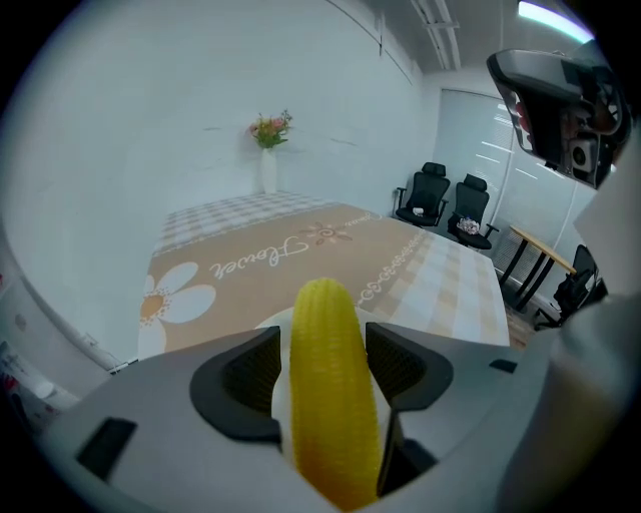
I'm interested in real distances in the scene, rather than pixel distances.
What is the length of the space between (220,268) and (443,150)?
2.744m

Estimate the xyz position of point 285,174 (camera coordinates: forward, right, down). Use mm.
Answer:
(739, -190, -434)

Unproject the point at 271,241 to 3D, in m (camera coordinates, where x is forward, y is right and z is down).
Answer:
(0.286, -0.097, -0.028)

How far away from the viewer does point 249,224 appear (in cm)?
35.4

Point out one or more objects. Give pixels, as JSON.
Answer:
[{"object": "corn cob", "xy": [329, 380]}]

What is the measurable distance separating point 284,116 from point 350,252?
63.2cm

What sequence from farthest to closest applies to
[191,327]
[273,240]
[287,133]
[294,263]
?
[287,133], [273,240], [294,263], [191,327]

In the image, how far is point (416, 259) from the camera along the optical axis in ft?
0.823

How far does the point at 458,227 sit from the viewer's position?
50.44 inches

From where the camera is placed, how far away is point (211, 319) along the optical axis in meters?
0.135

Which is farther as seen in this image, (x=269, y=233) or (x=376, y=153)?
(x=376, y=153)

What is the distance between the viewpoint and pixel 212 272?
199 millimetres

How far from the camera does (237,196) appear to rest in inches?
24.36

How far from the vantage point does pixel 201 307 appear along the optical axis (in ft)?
0.476

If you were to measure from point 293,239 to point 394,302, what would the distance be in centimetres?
21.2

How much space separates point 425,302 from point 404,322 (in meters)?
0.050

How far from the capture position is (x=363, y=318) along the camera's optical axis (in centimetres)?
14.4

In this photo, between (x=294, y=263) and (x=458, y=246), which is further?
(x=458, y=246)
